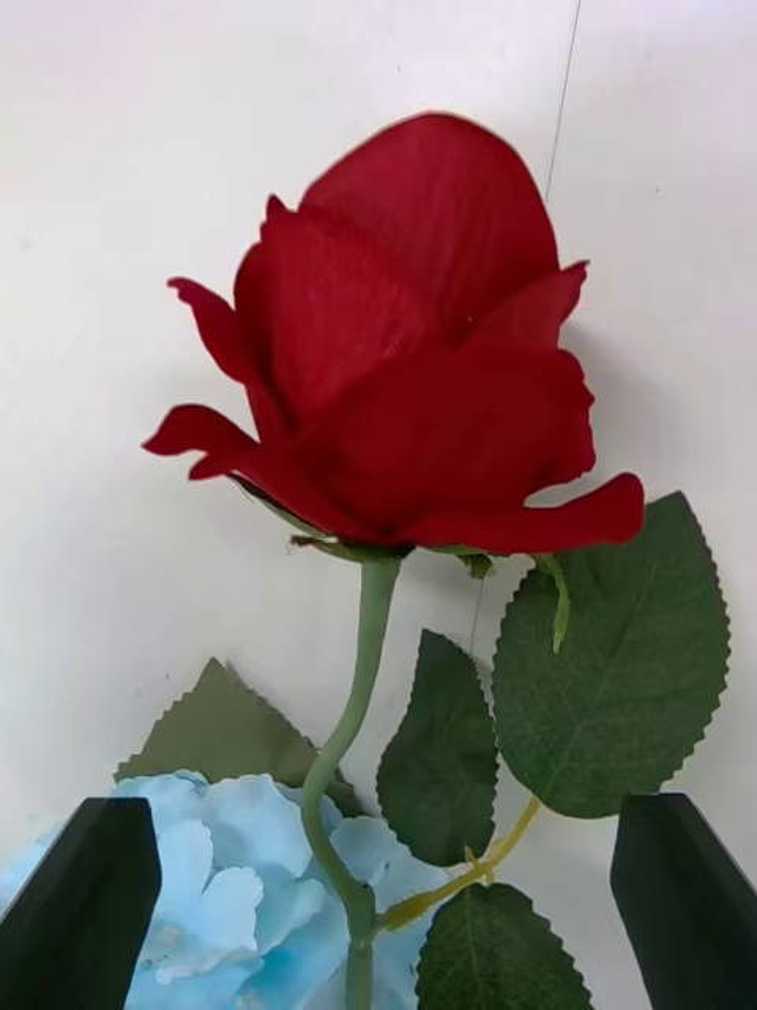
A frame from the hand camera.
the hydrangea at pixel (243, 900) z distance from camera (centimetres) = 14.4
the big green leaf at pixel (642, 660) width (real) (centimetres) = 5.3
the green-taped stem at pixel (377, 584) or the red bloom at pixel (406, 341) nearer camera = red bloom
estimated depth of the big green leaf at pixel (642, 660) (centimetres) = 12.1
